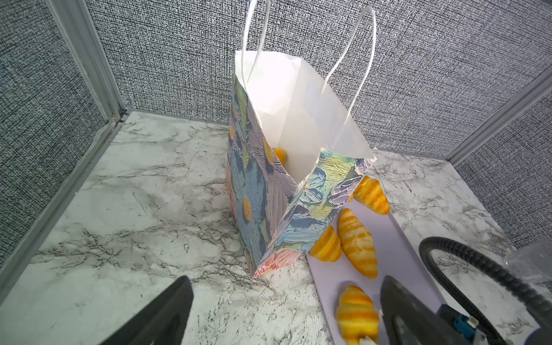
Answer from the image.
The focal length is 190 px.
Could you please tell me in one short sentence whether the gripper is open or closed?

The gripper is open.

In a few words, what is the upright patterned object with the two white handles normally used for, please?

Carrying shopping or gifts

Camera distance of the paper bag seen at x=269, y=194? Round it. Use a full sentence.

The paper bag seen at x=269, y=194 lies at roughly 0.21 m from the camera.

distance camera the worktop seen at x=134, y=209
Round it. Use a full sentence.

The picture puts the worktop seen at x=134, y=209 at a depth of 0.36 m.

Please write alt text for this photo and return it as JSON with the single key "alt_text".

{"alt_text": "A colourful patterned bag with white handles stands on a marbled surface beside a lilac tray of bread-like items, with blurry gripper fingers in the foreground."}

